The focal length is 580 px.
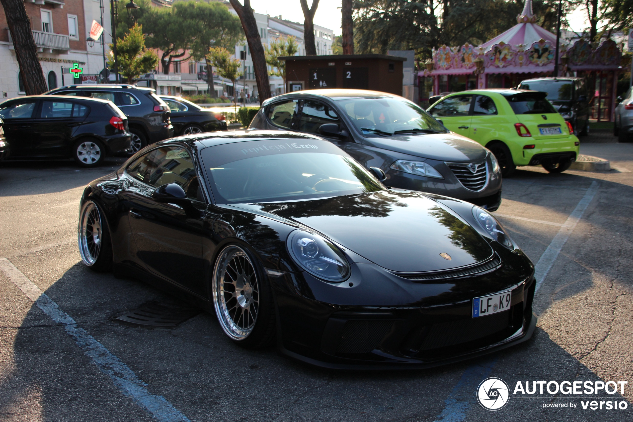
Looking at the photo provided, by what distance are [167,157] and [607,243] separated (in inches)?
174

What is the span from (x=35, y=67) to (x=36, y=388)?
1678 centimetres

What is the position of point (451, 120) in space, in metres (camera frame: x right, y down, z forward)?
(2.61, -1.75, 11.15)

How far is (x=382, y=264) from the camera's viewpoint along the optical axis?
3049 mm

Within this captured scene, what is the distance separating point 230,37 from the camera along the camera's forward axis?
73.0 meters

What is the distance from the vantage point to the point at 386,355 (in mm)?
2896

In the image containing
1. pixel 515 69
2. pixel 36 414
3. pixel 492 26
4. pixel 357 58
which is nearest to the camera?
pixel 36 414

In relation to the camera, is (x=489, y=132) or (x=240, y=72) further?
(x=240, y=72)

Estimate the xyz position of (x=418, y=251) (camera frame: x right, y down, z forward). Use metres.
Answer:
(0.56, 0.23, 3.20)

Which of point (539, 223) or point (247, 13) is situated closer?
point (539, 223)

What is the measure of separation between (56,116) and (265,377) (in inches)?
422

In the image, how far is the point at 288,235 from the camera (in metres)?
3.23

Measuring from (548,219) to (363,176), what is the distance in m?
3.63

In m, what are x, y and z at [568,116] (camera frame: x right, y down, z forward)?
(6.96, -2.60, 15.95)

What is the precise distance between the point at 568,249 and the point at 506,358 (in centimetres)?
288

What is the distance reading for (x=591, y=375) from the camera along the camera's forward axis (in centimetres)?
304

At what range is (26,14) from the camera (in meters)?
17.0

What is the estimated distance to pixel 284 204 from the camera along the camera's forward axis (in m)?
3.77

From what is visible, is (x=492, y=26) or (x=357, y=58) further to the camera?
(x=492, y=26)

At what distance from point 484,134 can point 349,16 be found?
1372 centimetres

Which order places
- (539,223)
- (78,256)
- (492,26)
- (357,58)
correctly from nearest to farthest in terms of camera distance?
(78,256) < (539,223) < (357,58) < (492,26)

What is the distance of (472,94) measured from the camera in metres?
11.1

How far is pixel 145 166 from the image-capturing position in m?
4.77
